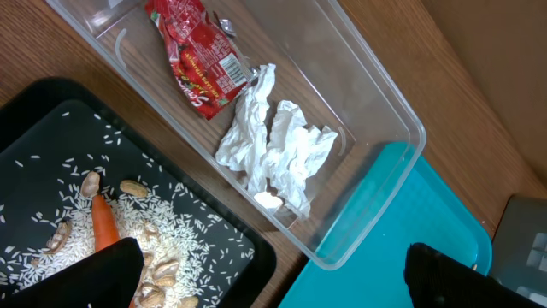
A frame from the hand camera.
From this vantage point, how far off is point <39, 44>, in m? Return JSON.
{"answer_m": 0.248}
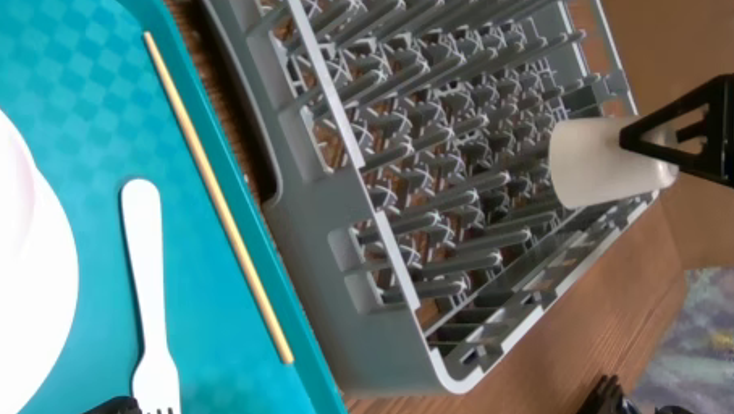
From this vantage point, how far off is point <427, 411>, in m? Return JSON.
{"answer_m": 0.445}
